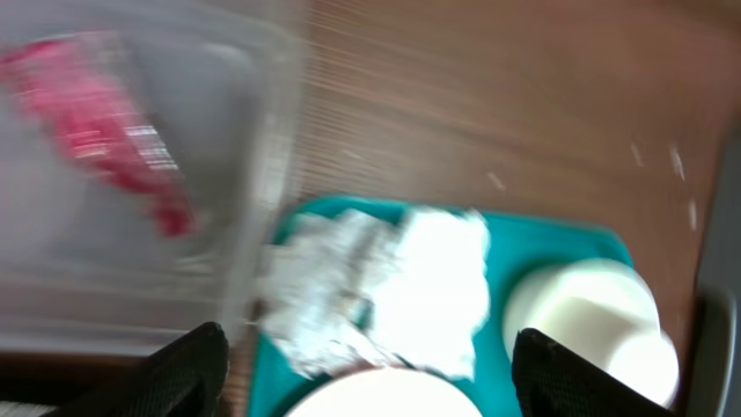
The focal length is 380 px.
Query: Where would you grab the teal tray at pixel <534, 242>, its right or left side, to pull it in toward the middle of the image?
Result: Left
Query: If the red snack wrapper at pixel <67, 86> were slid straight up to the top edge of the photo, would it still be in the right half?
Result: No
